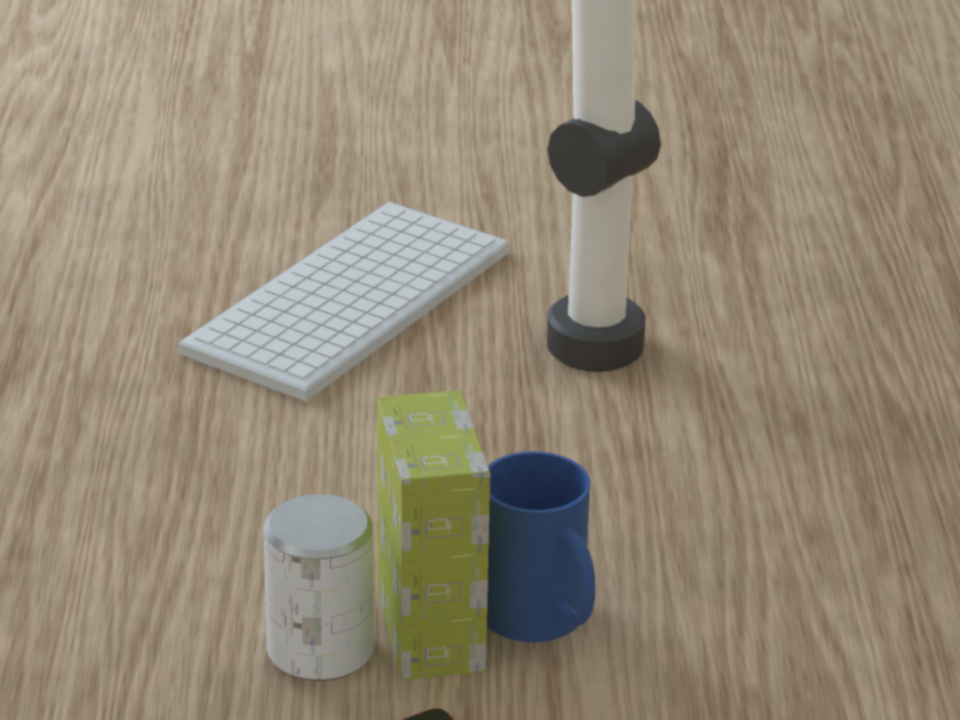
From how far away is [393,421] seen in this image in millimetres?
1806

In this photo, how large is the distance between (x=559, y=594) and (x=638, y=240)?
0.59 m

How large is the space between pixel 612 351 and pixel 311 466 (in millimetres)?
278

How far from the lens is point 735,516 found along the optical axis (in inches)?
79.11

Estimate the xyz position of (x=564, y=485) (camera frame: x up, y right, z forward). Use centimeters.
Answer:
(-8.9, 6.0, 188.3)

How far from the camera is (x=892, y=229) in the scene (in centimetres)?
240.3

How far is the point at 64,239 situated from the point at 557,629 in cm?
71.1

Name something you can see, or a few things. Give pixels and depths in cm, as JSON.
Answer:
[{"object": "box", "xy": [432, 534], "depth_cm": 177.3}, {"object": "keyboard", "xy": [344, 301], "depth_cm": 224.2}]

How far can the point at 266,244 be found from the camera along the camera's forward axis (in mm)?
2360

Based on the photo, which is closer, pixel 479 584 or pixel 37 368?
pixel 479 584

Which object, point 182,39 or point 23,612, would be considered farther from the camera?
point 182,39

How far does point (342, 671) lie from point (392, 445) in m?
0.17

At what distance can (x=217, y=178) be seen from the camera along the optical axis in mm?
2467

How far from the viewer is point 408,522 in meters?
1.76

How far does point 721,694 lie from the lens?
182.5 cm

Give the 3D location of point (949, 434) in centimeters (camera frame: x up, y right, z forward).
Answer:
(-5.9, 37.2, 211.2)

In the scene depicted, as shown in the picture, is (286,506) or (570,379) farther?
(570,379)

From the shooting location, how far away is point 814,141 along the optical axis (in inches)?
100.49
